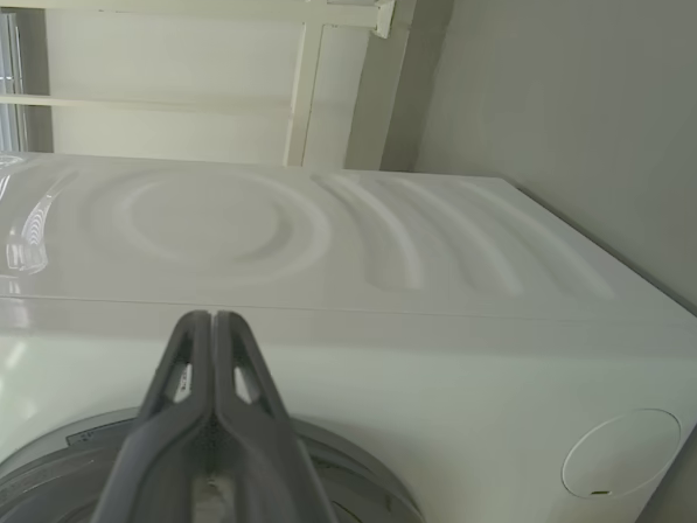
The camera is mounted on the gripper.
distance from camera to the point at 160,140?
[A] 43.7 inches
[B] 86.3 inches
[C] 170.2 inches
[A] 43.7 inches
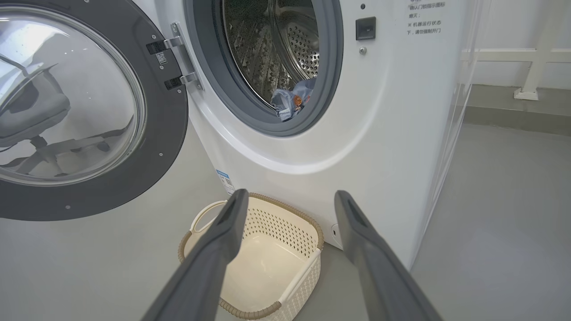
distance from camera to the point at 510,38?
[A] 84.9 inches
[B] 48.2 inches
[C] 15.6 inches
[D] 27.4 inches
[D] 27.4 inches
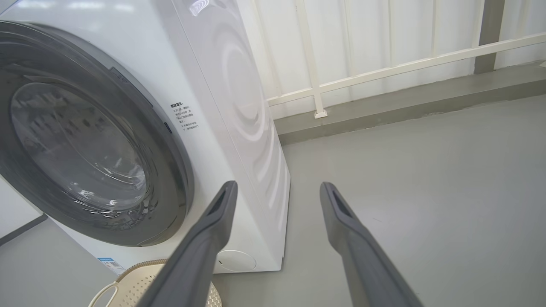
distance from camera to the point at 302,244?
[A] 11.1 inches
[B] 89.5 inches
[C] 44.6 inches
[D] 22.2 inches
[D] 22.2 inches
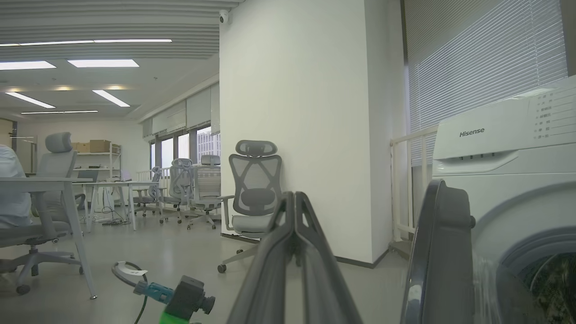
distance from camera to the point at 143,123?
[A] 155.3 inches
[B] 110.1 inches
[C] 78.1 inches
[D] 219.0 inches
[A] 155.3 inches
